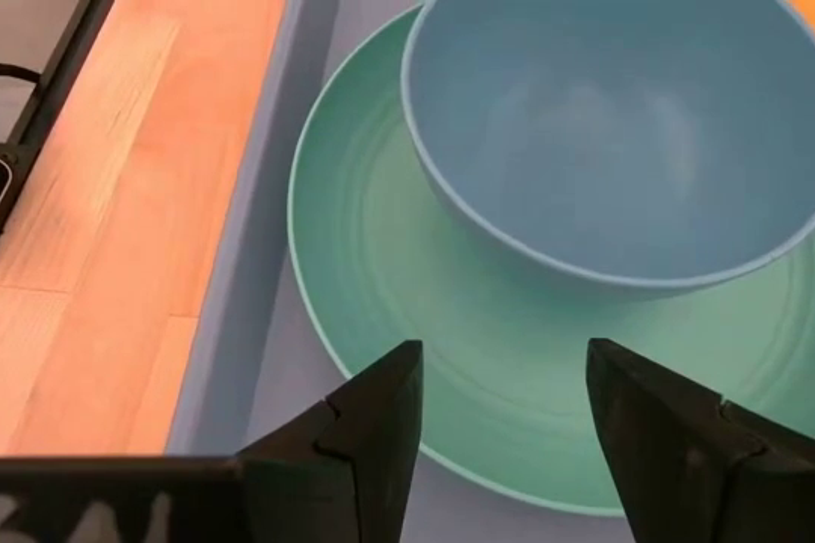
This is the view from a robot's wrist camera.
Hit the teal plate located at [775, 337] from its right side, as seen in the image: would it move toward the picture's middle?
A: no
B: yes
Answer: B: yes
Swinging the camera to the left, is the teal plate located at [775, 337] lost from view later or earlier than the middle of the current shot?
A: earlier
B: later
Answer: A: earlier
